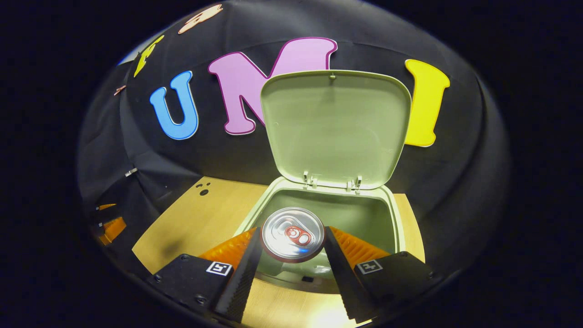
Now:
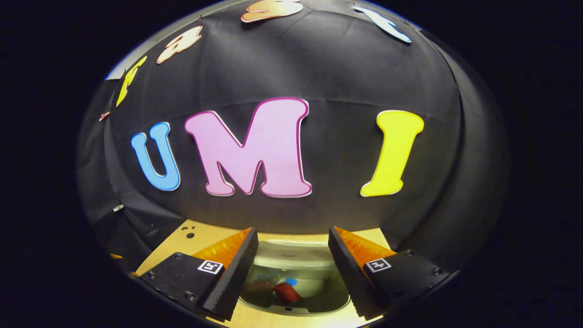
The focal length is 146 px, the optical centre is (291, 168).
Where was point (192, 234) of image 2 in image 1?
[206, 191]
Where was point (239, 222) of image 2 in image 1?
[258, 174]
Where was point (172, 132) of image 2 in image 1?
[194, 78]
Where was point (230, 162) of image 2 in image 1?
[254, 95]
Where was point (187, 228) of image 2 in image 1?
[202, 185]
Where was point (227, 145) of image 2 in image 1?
[251, 78]
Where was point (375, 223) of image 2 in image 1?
[402, 185]
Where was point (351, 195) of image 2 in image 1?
hidden
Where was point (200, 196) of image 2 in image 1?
[218, 143]
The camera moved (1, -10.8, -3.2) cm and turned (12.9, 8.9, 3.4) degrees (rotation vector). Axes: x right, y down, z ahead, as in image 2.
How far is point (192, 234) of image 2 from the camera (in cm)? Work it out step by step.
Match in image 1: (206, 191)
Lens distortion: too large to triangulate
Estimated depth ≈ 60.2 cm
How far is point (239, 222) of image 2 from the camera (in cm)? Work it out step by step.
Match in image 1: (258, 174)
Lens distortion: too large to triangulate
Estimated depth ≈ 57.5 cm
